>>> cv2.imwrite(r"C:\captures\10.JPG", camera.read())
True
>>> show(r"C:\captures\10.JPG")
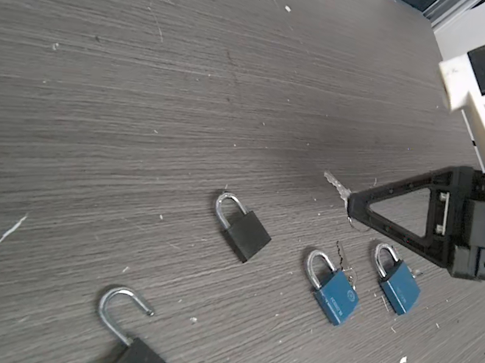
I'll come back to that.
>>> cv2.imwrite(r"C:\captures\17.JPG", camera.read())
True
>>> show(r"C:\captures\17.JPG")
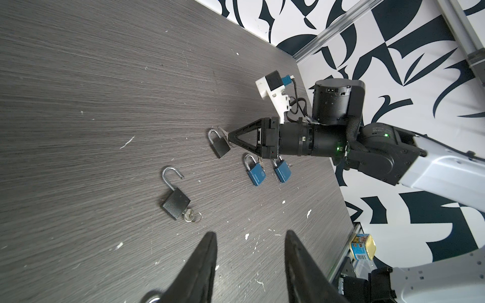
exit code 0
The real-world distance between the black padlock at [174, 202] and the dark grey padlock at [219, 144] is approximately 0.124m.
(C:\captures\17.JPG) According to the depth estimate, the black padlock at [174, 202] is 0.235m from the camera.
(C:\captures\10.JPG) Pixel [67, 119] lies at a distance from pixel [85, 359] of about 0.143m.
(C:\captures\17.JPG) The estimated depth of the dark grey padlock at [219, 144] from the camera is 0.320m.
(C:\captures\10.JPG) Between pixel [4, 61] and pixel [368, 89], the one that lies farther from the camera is pixel [368, 89].
